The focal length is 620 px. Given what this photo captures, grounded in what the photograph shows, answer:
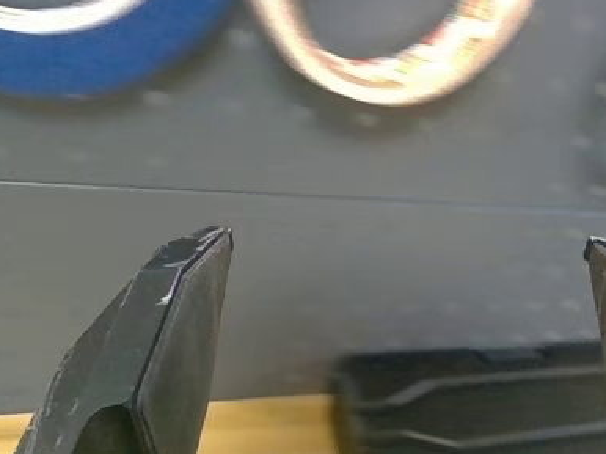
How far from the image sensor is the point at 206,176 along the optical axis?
23.6 centimetres

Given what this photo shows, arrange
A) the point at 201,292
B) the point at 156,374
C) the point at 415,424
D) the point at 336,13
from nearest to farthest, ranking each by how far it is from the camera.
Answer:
1. the point at 156,374
2. the point at 201,292
3. the point at 336,13
4. the point at 415,424

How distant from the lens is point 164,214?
24.3 centimetres

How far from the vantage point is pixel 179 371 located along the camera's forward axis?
3.70 inches

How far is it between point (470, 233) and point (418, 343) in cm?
6.9

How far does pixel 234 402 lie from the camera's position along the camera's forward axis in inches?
12.31

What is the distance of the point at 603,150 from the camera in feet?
0.879

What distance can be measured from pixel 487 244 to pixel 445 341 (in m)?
0.062

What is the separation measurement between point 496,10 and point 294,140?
85 mm

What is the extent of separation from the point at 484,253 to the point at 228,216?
123 mm

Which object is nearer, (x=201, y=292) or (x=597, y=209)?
(x=201, y=292)

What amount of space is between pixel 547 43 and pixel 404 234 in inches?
3.87

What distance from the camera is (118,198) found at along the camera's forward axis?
23.5 cm

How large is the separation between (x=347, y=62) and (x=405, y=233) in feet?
0.302

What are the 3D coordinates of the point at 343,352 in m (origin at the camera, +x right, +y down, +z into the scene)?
(0.020, 0.062, 0.307)

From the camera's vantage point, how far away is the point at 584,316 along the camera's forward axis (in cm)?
33.2

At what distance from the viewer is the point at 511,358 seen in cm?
32.2

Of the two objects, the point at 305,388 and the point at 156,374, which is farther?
the point at 305,388

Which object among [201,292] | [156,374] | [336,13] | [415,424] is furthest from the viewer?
[415,424]

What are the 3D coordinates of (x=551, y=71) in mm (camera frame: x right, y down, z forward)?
(99, -62, 239)

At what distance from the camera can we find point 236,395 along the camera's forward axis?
0.310 m

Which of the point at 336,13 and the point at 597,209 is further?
the point at 597,209

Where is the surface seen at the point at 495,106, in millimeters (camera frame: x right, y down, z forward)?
(77, -49, 243)
